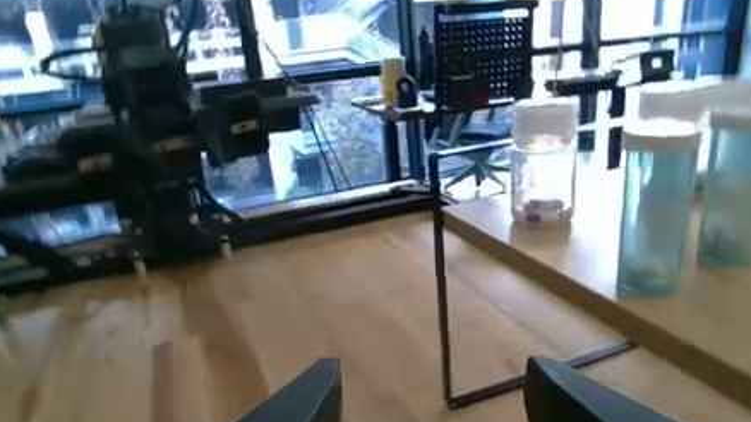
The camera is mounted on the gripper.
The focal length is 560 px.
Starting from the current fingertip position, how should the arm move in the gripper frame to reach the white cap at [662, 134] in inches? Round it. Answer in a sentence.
My fingers reach the white cap at [662, 134] once I move 3 inches right, 1 inch up and 4 inches forward.

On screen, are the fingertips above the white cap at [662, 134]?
No.

